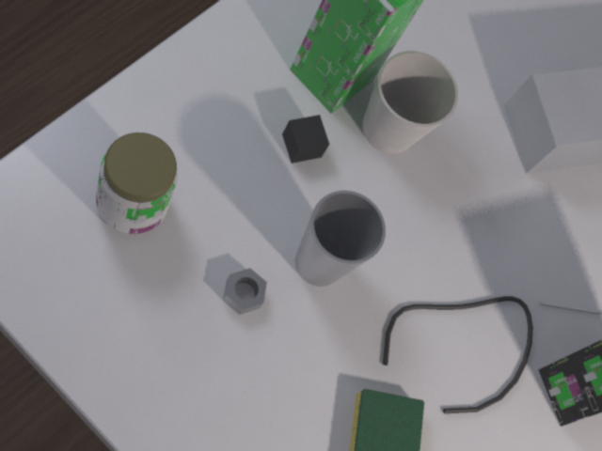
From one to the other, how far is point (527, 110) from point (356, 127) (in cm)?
19.3

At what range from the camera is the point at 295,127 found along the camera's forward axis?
1075 millimetres

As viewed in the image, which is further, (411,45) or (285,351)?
(411,45)

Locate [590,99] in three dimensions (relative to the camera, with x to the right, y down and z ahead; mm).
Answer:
(319, -140, 1128)

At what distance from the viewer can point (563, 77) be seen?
1.129 metres

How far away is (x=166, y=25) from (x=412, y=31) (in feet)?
3.014

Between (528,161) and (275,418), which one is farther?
(528,161)

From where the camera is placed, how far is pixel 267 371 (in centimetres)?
101.4

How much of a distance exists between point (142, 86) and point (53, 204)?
16.4 centimetres

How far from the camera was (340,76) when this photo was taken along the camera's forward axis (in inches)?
42.07

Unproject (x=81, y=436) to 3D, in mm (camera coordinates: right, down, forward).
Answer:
(-366, 352, 1703)

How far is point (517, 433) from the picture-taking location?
1.054m

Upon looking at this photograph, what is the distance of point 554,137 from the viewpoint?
1.099 metres

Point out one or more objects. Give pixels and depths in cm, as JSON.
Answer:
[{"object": "block", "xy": [305, 138], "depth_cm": 107.3}, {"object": "nut", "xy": [251, 281], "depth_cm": 102.9}]

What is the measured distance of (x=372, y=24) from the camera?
97.2 cm

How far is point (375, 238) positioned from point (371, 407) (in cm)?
16.7

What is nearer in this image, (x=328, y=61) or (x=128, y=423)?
(x=128, y=423)

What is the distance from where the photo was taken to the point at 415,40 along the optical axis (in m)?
1.192
